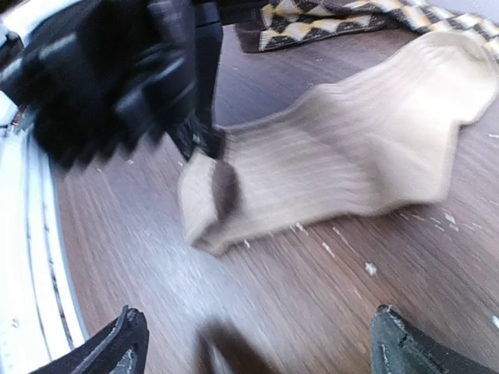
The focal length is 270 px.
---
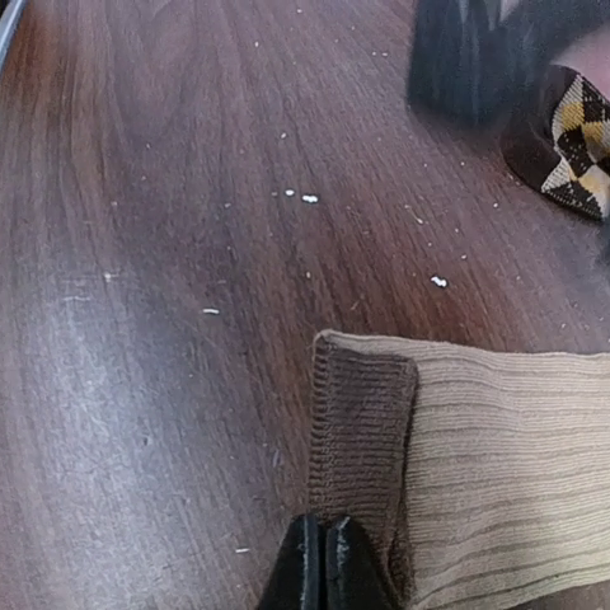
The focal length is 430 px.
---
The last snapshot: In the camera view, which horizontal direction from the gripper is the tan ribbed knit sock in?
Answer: right
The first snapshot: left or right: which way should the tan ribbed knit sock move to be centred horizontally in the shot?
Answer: left
